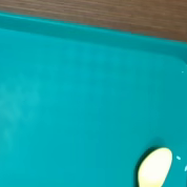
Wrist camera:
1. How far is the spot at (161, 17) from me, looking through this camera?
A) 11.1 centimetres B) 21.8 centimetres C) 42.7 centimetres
C) 42.7 centimetres
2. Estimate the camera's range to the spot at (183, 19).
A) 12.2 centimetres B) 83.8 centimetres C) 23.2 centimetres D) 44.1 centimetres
D) 44.1 centimetres
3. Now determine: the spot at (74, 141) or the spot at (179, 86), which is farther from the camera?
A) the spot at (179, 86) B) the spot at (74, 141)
A) the spot at (179, 86)
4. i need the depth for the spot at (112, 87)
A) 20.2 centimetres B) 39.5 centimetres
B) 39.5 centimetres
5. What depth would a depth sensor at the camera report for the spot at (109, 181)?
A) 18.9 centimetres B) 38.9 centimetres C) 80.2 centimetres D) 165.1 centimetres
B) 38.9 centimetres
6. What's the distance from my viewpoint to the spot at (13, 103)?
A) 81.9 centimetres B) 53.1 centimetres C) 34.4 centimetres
C) 34.4 centimetres
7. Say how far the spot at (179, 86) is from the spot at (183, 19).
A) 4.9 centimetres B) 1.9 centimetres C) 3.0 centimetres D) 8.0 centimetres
D) 8.0 centimetres
